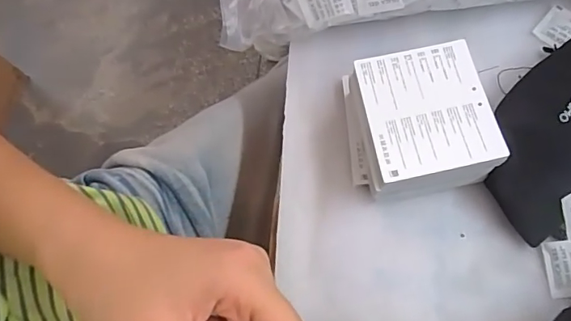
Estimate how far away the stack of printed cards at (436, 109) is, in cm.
37.6
